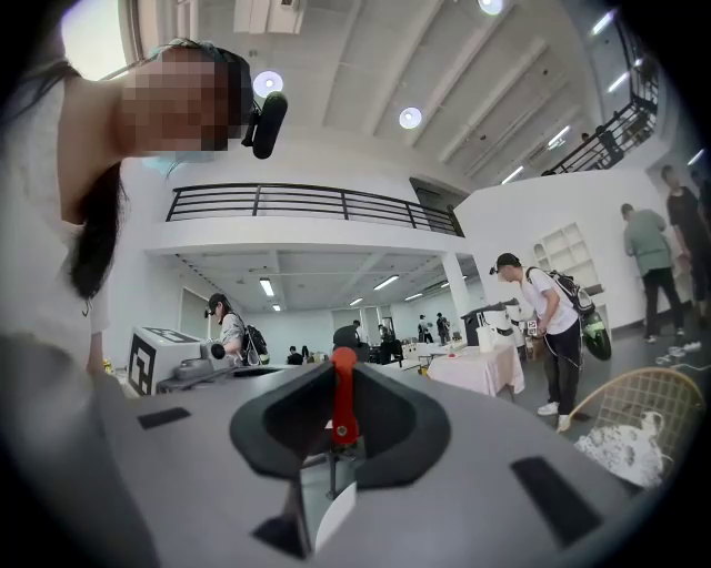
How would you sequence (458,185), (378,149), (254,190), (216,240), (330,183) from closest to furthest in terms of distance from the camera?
(216,240)
(254,190)
(330,183)
(378,149)
(458,185)

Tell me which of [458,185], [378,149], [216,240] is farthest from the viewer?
[458,185]

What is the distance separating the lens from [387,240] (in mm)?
2727

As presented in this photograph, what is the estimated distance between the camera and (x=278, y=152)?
289.9 cm

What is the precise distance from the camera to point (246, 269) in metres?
3.073

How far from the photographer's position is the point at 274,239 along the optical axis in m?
2.156

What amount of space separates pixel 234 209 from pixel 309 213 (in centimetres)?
124.4

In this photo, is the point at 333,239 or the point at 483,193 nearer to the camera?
the point at 333,239

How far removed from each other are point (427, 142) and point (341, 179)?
3.436 meters

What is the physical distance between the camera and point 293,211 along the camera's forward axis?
8.742ft

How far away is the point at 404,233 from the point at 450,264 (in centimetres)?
125.5

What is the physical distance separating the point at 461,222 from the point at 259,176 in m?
4.729

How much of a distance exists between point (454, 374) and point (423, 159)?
5931 mm

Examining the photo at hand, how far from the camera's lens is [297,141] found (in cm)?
310.0

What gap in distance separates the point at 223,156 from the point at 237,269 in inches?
94.93

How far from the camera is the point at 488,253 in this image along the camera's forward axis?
308.9cm

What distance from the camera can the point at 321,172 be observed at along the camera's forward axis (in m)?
3.106

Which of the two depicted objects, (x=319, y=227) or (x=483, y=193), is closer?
(x=319, y=227)

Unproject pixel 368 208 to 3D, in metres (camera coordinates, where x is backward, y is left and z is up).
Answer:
(-3.103, -0.370, 1.465)

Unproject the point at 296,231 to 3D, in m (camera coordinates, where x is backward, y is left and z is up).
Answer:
(-2.275, 0.757, 0.736)

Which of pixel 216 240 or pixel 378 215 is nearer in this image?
pixel 216 240

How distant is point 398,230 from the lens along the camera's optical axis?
286.0 cm

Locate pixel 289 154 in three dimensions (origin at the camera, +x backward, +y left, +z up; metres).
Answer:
(-2.971, 1.282, 2.752)
